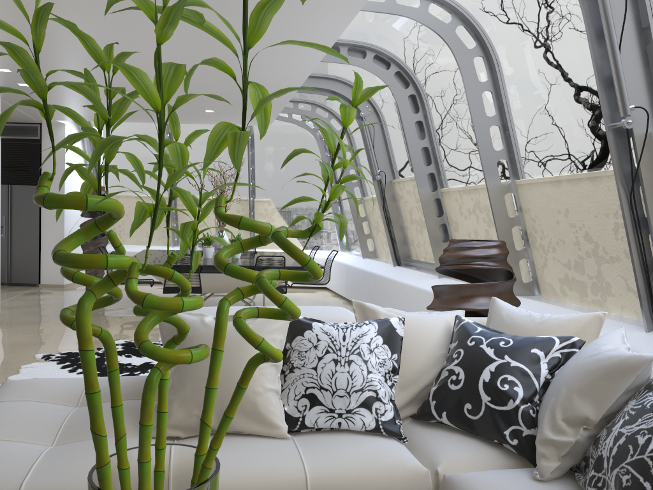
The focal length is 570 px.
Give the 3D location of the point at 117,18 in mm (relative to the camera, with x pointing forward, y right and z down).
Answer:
(4522, -1670, -1808)

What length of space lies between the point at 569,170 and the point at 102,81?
5.29m

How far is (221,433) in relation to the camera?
861 millimetres

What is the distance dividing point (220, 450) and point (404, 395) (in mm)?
846

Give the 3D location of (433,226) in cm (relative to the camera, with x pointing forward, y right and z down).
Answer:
(639, 121, -21)

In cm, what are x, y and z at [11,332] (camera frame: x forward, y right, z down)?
(628, -350, 97)

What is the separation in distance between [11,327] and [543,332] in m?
6.11

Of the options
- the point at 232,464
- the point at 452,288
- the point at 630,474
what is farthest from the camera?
the point at 452,288

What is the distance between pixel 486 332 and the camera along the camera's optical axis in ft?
8.12

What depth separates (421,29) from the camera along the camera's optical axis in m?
5.30

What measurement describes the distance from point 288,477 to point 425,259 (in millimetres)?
5662

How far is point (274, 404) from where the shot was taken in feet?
7.37

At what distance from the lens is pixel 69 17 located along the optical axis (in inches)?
178

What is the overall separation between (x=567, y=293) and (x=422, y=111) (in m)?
2.70

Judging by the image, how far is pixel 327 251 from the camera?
11.2 metres

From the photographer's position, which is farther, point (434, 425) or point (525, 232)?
point (525, 232)

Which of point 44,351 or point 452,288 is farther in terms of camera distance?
point 44,351

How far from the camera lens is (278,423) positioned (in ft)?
7.27

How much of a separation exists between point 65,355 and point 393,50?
4.47 metres

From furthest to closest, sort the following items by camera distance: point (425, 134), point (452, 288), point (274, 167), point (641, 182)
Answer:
1. point (274, 167)
2. point (425, 134)
3. point (452, 288)
4. point (641, 182)

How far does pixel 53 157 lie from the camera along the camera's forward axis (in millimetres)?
806

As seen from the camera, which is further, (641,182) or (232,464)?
(641,182)

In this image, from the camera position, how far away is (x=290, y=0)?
4030 millimetres
